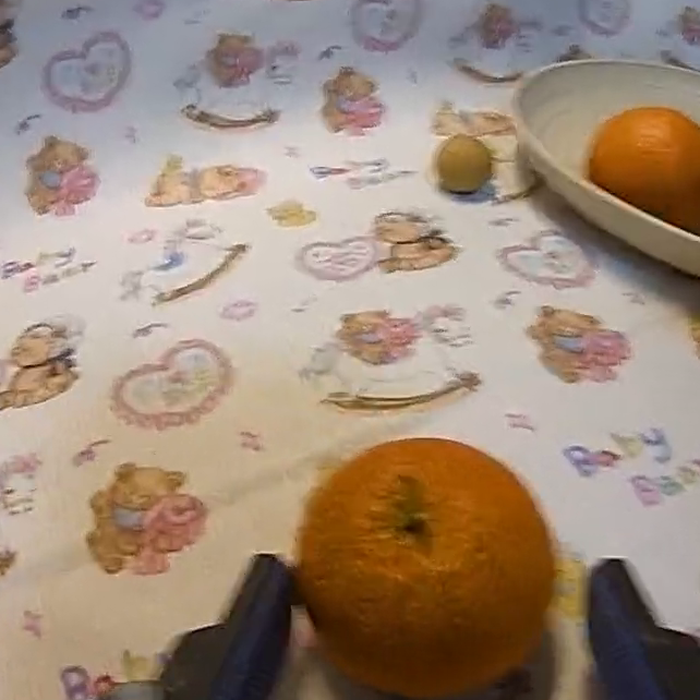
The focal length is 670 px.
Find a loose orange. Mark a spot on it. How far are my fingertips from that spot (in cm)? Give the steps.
Where the fingertips would meet: pixel (431, 573), depth ≈ 13.1 cm
Loose orange: pixel (424, 565), depth ≈ 10.7 cm
Forward = object depth - fingertip depth = 10.7 - 13.1 = -2.4 cm
Right of the fingertips ≈ -0.1 cm
Down from the fingertips ≈ -0.8 cm
Straight-line distance = √(forward² + right² + down²) = √((-2.4)² + (-0.1)² + (-0.8)²) = 2.5 cm
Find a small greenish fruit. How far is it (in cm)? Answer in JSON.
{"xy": [465, 164], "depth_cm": 24.5}
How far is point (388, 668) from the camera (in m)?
0.107
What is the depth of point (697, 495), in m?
0.164
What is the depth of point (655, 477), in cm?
16.7
